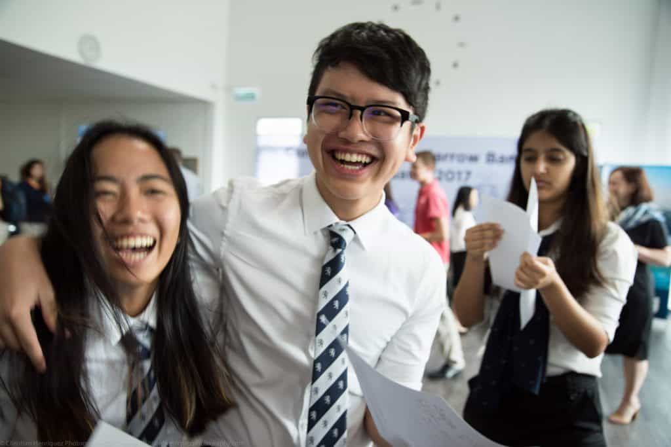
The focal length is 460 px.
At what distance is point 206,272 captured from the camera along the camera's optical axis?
1100 millimetres

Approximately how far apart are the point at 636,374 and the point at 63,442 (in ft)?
11.0

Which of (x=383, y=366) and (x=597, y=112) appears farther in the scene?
(x=597, y=112)

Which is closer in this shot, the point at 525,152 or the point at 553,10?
the point at 525,152

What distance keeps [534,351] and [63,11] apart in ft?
18.4

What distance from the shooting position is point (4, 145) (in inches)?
316

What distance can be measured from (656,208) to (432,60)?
11.2 ft

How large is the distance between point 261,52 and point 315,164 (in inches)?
254

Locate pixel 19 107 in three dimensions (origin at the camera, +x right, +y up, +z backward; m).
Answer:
(-5.32, 1.96, -7.76)

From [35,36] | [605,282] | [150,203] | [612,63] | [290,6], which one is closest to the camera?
[150,203]

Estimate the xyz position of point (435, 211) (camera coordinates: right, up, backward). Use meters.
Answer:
(0.81, 0.10, -3.74)

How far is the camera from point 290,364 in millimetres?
1001

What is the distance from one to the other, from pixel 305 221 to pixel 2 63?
5900 mm

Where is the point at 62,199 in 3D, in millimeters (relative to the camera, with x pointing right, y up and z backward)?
(-544, 48, -920)

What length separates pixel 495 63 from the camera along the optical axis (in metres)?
5.89

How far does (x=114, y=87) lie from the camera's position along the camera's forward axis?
20.9ft

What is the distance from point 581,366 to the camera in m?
1.22

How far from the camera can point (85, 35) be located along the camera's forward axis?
511 cm

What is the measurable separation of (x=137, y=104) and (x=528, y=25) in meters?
5.71

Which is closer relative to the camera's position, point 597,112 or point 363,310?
point 363,310

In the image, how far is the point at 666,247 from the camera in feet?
9.53

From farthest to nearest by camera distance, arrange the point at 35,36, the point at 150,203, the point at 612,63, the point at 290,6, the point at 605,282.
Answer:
the point at 290,6, the point at 612,63, the point at 35,36, the point at 605,282, the point at 150,203

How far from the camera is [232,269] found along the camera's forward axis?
1044mm
